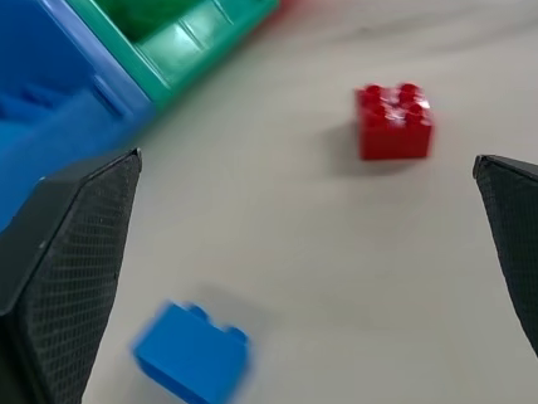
Width-wise, the blue block comes in at 23 mm.
In real life, the blue block is about 33 mm long.
From the lens, the blue block is about 150 mm away.
